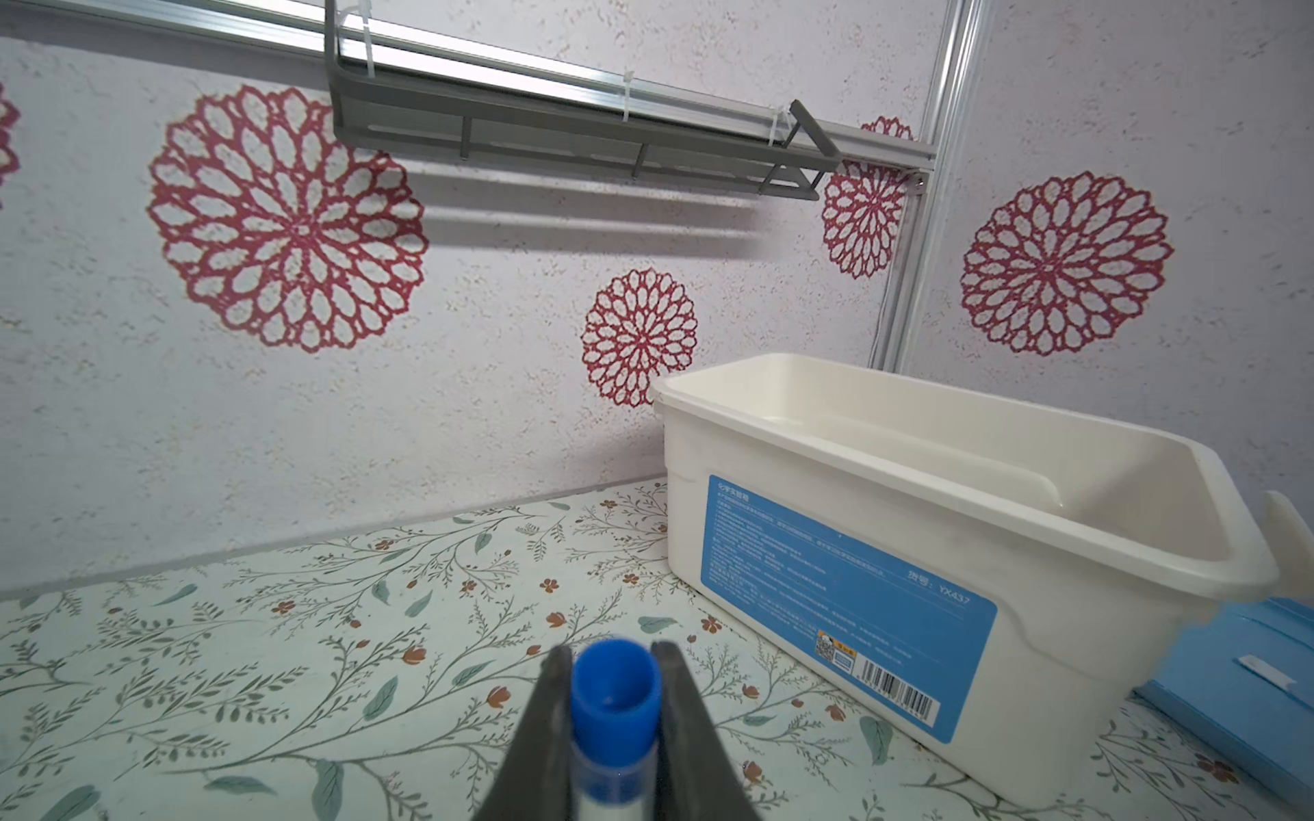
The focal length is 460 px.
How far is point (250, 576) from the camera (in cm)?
40.2
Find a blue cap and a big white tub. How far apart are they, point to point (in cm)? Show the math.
Blue cap: pixel (616, 693), depth: about 7.6 cm
Big white tub: pixel (924, 490), depth: about 23.9 cm
Offset across the image: about 16.0 cm
Depth offset = 23.9 - 7.6 = 16.3 cm
Straight-line distance = sqrt(offset across the image^2 + depth offset^2) = sqrt(16.0^2 + 16.3^2) = 22.8 cm
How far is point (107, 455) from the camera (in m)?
0.403
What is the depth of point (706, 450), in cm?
35.7
